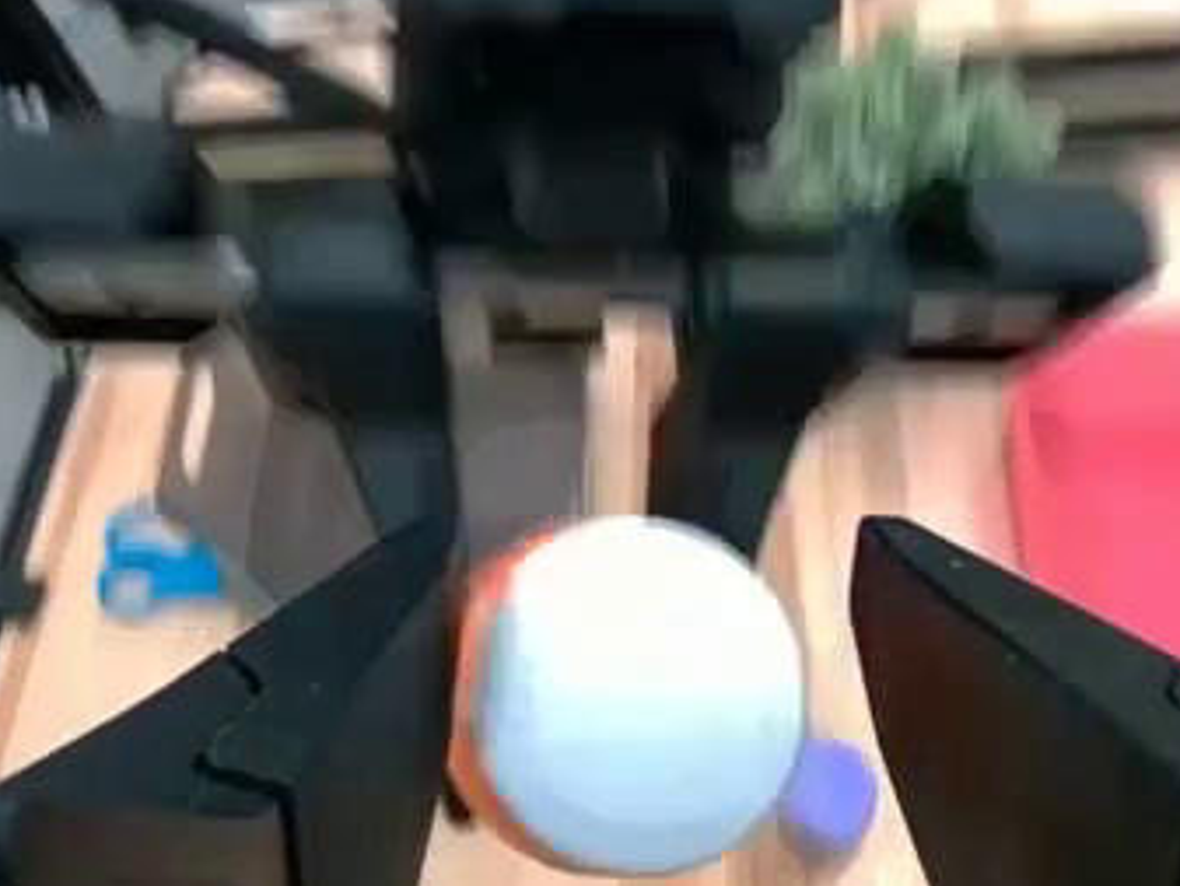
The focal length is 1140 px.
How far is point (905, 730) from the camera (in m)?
0.093
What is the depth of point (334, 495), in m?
0.584
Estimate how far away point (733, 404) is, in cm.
16.9
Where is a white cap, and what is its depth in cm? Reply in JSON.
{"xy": [642, 656], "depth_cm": 8.6}
